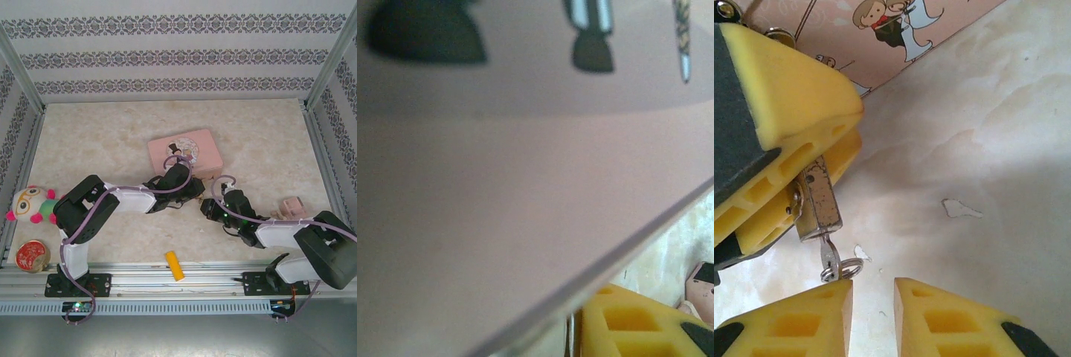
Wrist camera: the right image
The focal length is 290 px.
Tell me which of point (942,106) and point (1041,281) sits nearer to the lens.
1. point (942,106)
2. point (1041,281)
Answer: 2. point (1041,281)
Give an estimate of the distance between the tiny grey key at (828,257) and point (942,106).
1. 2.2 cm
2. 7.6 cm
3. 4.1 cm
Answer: 2. 7.6 cm
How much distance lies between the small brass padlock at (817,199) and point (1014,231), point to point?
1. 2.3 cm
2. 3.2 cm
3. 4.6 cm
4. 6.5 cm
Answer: 4. 6.5 cm
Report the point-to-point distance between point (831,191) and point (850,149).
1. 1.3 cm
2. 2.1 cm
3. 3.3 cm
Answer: 3. 3.3 cm
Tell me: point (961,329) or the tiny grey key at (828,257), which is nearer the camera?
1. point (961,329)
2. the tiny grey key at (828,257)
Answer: 1. point (961,329)
